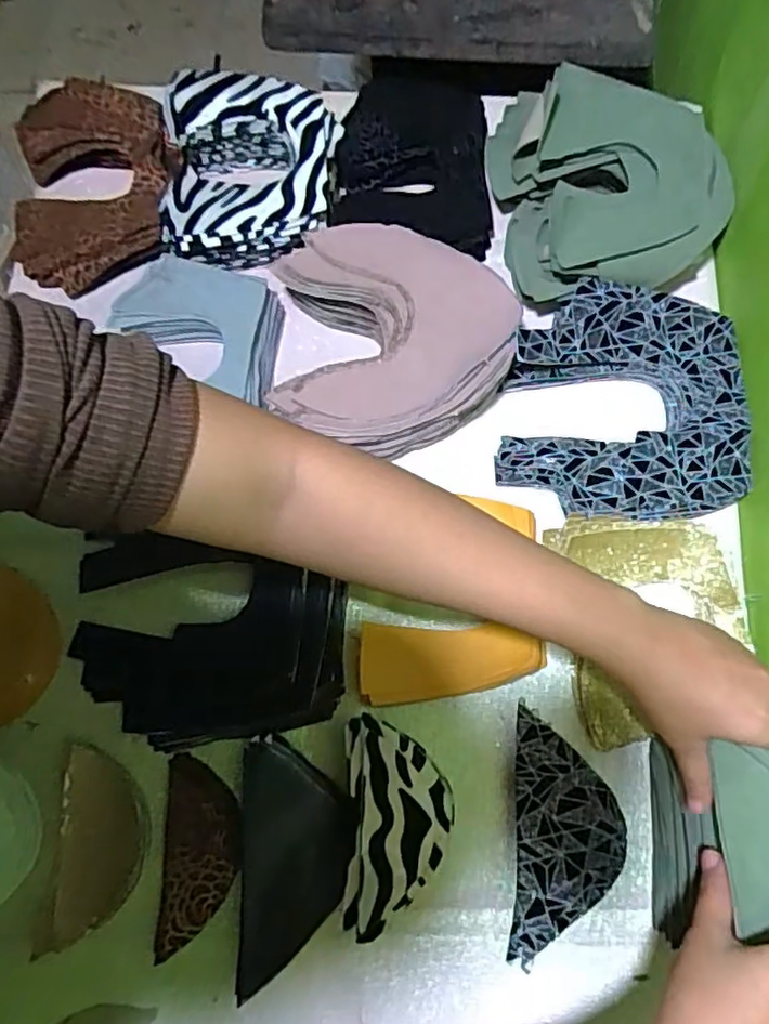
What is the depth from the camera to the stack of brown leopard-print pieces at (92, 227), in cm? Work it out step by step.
Edge pixels: (75, 77), (75, 298)
Real size across the view ≈ 19.1 cm
Size in the image = 298 - 77 = 221 px
Focal length ≈ 670 px
Distance from the camera = focal length * real size / size in the image = 670 * 19.1 / 221 = 57.9 cm
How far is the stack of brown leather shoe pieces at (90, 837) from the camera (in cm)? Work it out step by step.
Edge pixels: (93, 745), (57, 953)
Real size across the view ≈ 14.0 cm
Size in the image = sqrt((93 - 57)^2 + (953 - 745)^2) = 211 px
Distance from the camera = focal length * real size / size in the image = 670 * 14.0 / 211 = 44.5 cm
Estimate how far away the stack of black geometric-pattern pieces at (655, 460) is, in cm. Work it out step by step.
Edge pixels: (495, 456), (750, 454)
Real size across the view ≈ 20.1 cm
Size in the image = sqrt((750 - 495)^2 + (456 - 454)^2) = 255 px
Distance from the camera = focal length * real size / size in the image = 670 * 20.1 / 255 = 52.8 cm
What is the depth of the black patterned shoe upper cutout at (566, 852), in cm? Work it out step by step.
Edge pixels: (534, 712), (526, 969)
Real size across the view ≈ 17.6 cm
Size in the image = sqrt((534 - 526)^2 + (969 - 712)^2) = 257 px
Distance from the camera = focal length * real size / size in the image = 670 * 17.6 / 257 = 45.9 cm
